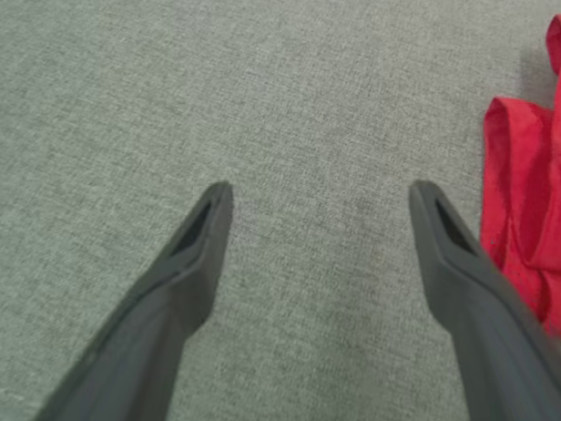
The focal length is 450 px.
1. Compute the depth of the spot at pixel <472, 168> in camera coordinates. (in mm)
about 168 mm
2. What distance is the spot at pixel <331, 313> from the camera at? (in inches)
about 5.5 in
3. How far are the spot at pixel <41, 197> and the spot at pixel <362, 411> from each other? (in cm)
about 12.1 cm
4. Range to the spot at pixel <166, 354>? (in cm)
about 7.7 cm
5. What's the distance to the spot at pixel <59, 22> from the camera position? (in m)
about 0.193 m
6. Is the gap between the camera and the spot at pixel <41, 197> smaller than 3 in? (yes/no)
no
